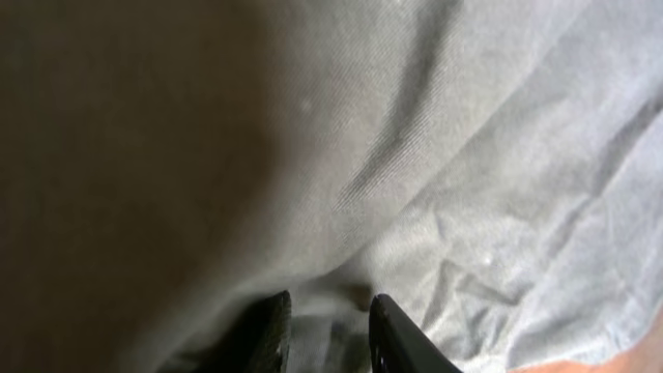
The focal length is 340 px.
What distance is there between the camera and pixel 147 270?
0.075m

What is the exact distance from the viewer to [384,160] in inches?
3.46

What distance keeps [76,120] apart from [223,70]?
0.028 meters

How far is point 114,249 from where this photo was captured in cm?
7.1

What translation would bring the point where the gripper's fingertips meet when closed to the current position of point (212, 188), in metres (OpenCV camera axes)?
(-0.026, -0.034, -0.020)

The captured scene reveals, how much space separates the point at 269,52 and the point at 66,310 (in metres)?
0.070

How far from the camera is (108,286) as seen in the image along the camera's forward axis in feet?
0.239

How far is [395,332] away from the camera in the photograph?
70 millimetres

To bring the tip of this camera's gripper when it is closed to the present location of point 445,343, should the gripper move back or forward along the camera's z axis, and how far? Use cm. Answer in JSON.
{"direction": "forward", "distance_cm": 2.4}

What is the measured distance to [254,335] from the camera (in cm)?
6.7

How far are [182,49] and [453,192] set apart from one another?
83 mm

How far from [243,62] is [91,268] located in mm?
54

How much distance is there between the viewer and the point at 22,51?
0.055 m

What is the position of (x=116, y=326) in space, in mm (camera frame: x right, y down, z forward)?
(-49, 32, 76)

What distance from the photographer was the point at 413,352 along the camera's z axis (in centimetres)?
6.1

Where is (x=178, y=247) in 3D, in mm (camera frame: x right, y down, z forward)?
(-35, 13, 76)

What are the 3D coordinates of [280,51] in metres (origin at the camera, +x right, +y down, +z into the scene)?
(-0.012, -0.030, 0.073)

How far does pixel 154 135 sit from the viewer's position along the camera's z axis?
0.221ft

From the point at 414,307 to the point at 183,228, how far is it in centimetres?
7.6

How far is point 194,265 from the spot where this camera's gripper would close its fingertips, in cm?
3.9

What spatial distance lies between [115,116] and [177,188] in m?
0.018
